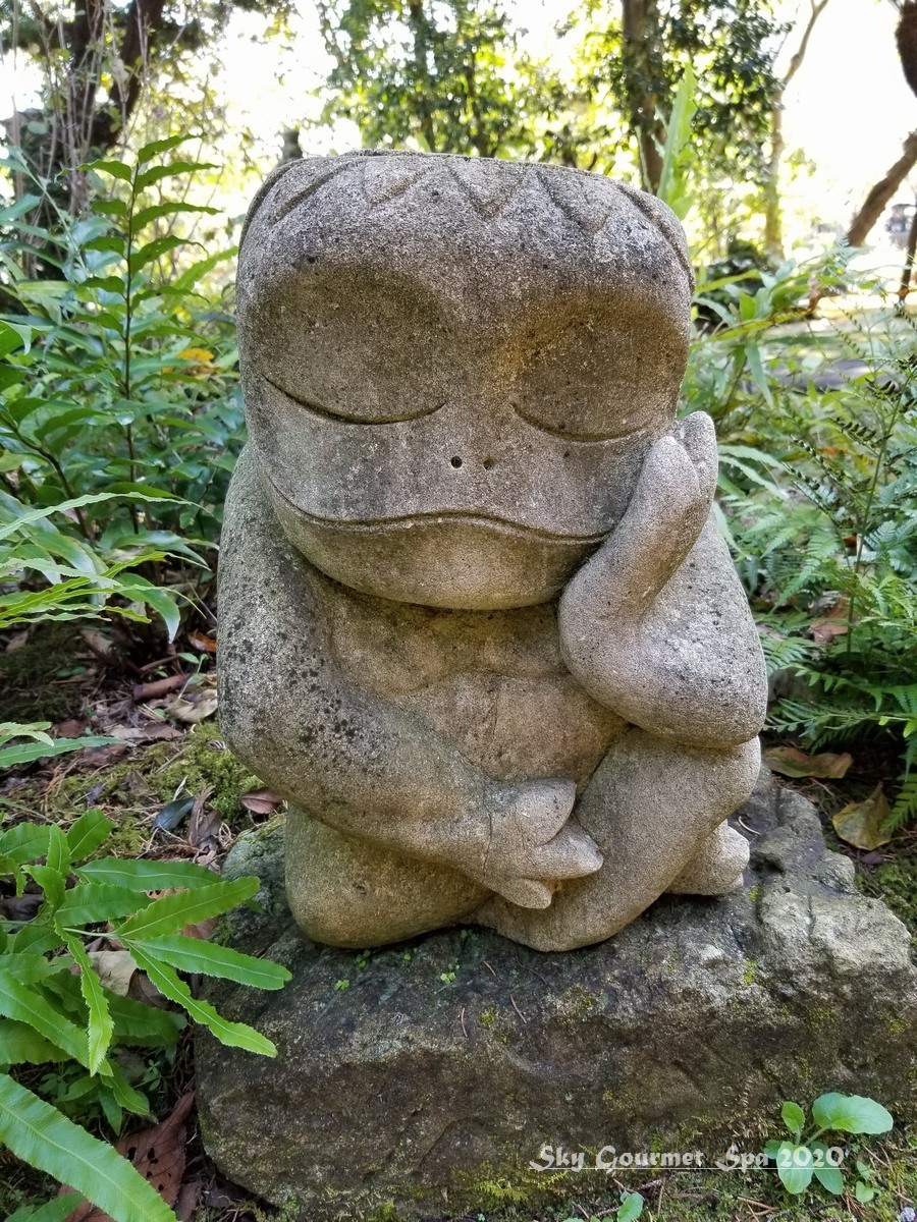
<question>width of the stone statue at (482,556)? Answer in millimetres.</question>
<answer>approx. 314 mm</answer>
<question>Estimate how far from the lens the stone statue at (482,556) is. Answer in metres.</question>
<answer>approx. 0.701 m</answer>
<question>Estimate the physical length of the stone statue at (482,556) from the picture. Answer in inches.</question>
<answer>approx. 19.7 in</answer>
